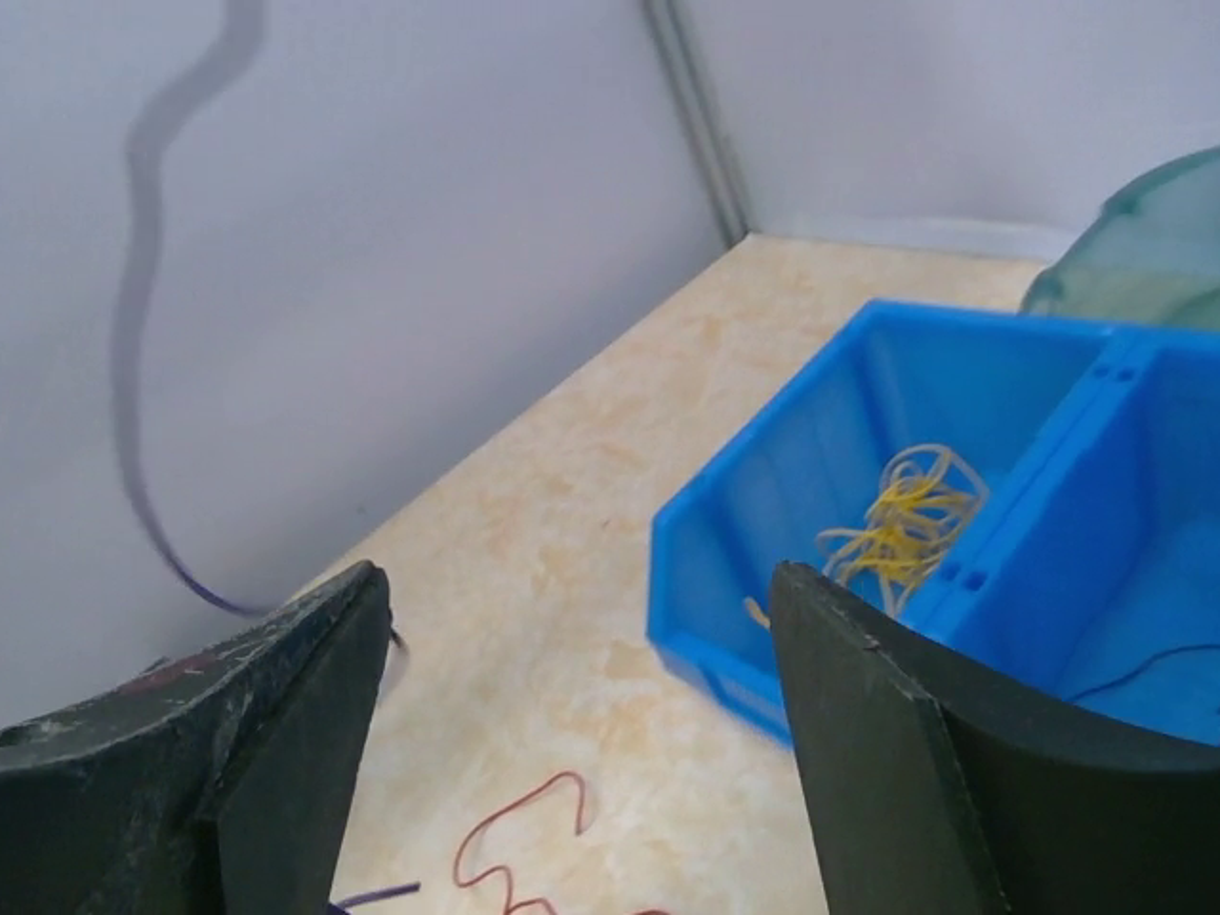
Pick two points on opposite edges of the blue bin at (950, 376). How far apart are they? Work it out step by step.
Physical size ~ 25.8 cm
Opposite edges: (677, 673), (1027, 319)
Size in the image = sqrt((1027 - 677)**2 + (673 - 319)**2) = 498 px
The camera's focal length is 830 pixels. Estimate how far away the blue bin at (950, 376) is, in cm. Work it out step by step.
Distance from the camera = focal length * physical size / size in the image = 830 * 25.8 / 498 = 43.0 cm
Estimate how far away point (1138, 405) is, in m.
0.37
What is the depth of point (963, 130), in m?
0.68
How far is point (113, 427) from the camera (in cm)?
64.7
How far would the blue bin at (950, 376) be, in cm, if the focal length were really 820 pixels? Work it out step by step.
Distance from the camera = focal length * physical size / size in the image = 820 * 25.8 / 498 = 42.5 cm
